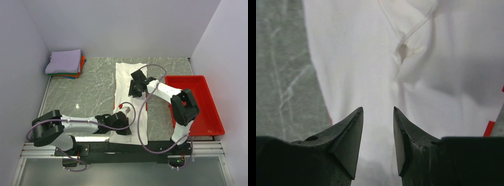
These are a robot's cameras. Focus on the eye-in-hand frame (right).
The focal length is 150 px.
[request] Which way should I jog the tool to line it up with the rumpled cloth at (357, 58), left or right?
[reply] Left.
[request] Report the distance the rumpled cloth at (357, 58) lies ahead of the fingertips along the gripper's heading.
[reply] 0.08m.
